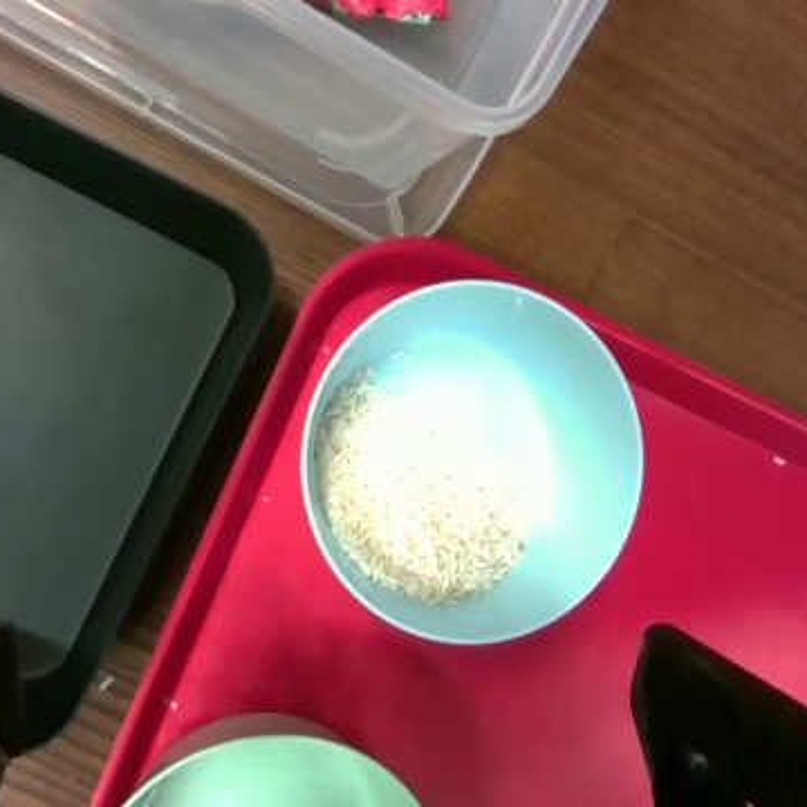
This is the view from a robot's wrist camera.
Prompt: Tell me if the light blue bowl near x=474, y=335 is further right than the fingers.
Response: yes

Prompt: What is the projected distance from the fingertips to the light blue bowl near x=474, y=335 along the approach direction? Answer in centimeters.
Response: The forward offset of the light blue bowl near x=474, y=335 from the gripper's fingertips along the approach axis is 18.3 cm.

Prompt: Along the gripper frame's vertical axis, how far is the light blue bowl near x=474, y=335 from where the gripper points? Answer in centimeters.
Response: The up/down move of the end effector in its own frame that lines it up with the light blue bowl near x=474, y=335 is 2.3 cm down.

